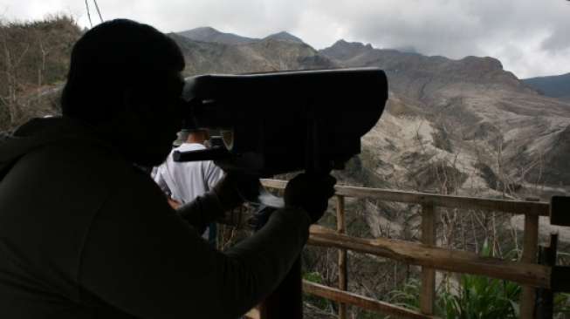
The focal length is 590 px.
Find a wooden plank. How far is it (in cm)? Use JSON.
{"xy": [436, 200], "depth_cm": 393.6}
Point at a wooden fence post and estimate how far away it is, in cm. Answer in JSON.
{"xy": [425, 270], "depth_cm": 413.3}
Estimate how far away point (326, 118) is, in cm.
209.4
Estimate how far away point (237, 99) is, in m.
1.952
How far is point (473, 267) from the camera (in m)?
3.757
